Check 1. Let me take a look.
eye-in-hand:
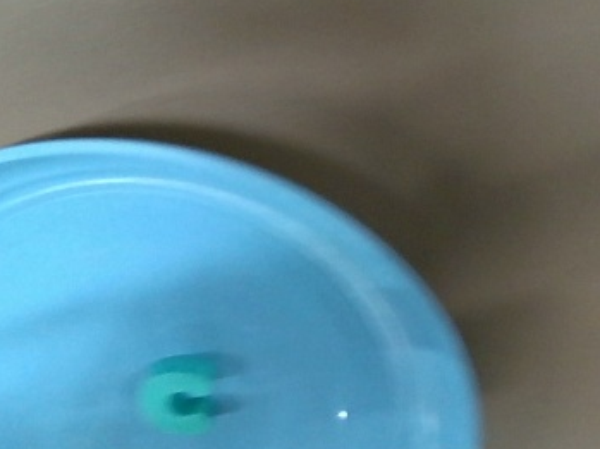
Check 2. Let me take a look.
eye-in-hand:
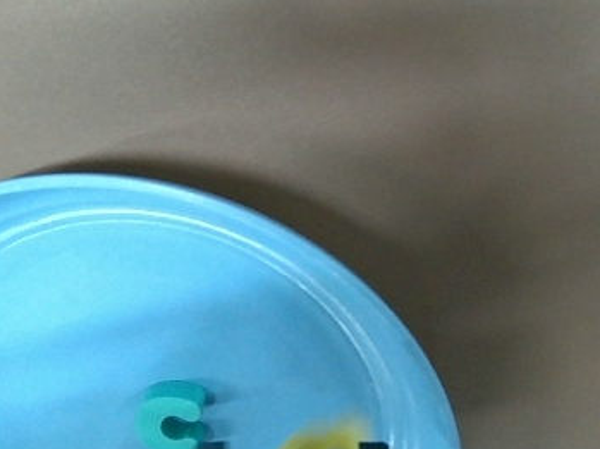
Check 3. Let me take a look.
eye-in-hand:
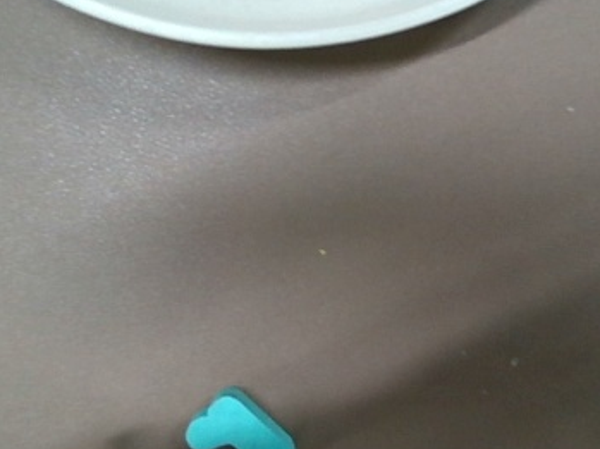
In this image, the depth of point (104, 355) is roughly 0.17m.
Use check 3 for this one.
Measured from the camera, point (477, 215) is 0.17m away.
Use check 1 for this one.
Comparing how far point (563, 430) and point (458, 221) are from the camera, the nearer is point (458, 221).
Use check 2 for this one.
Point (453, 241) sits 0.19m from the camera.
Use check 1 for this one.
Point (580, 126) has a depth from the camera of 0.18m.
